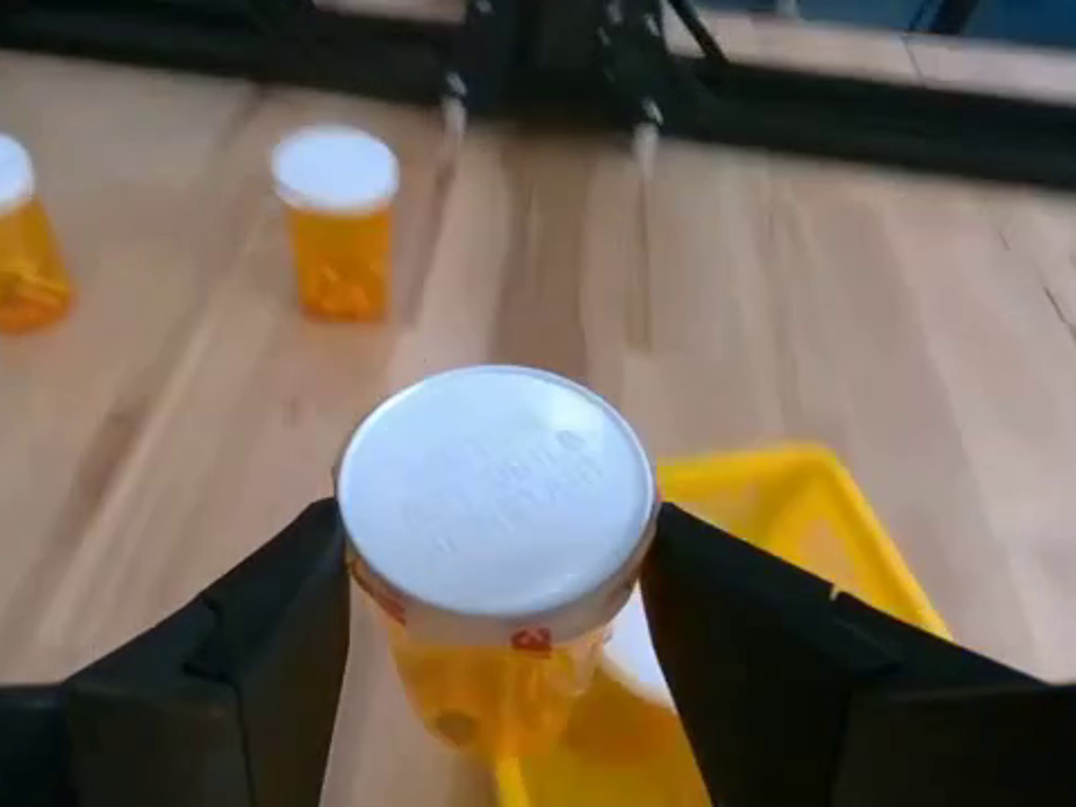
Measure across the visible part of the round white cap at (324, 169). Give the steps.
Actual span ≈ 4.6 cm
Opposite edges: (272, 169), (397, 169)
Apparent span = 397 - 272 = 125 px
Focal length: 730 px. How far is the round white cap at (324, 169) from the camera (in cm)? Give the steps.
Distance from the camera = focal length × actual span / apparent span = 730 × 4.6 / 125 = 26.9 cm
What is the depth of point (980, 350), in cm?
31.1
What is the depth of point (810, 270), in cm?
34.1
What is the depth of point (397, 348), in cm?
29.9
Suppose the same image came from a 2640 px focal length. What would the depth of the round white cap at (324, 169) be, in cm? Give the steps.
Distance from the camera = focal length × actual span / apparent span = 2640 × 4.6 / 125 = 97.2 cm
